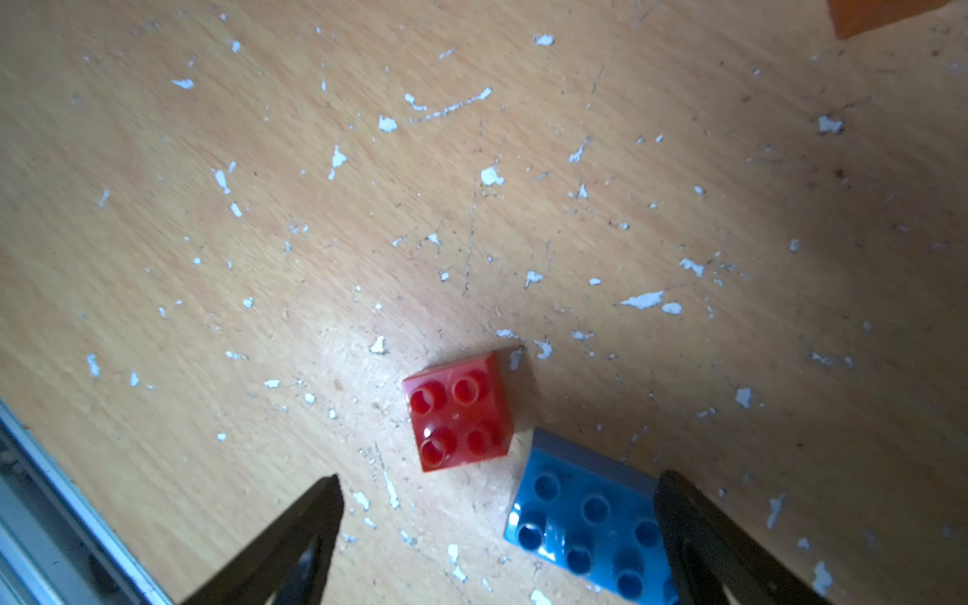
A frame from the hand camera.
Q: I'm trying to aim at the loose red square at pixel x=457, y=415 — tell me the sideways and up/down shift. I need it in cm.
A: Left by 1.2 cm, up by 0.3 cm.
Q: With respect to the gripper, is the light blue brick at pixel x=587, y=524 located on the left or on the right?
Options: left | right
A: right
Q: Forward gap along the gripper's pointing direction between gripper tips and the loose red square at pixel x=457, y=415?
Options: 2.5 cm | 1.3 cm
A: 2.5 cm
